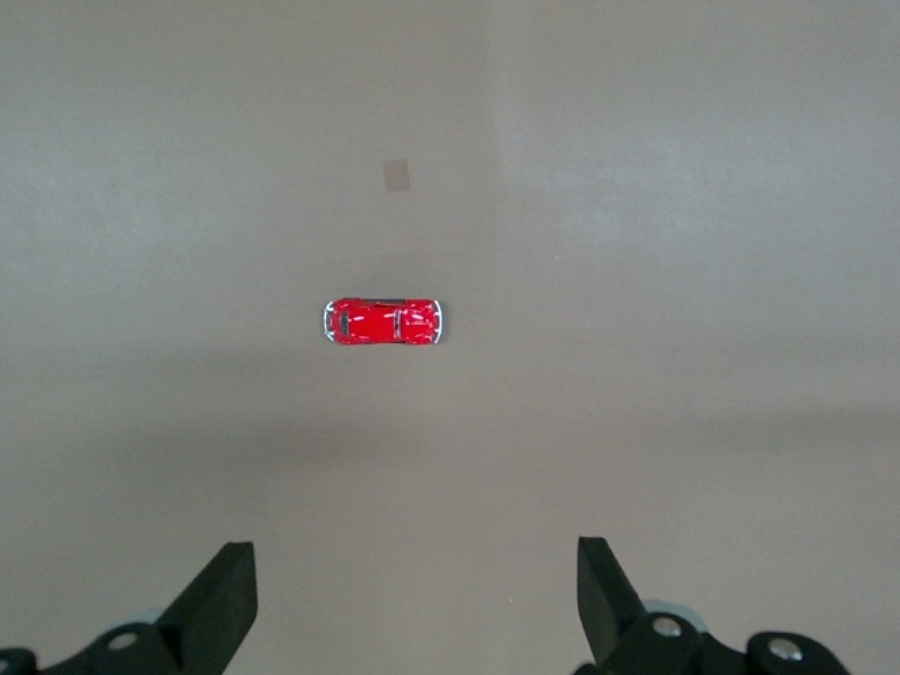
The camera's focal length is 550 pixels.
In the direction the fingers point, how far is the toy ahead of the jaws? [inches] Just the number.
15
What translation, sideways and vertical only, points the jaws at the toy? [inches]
left: 2 and up: 2
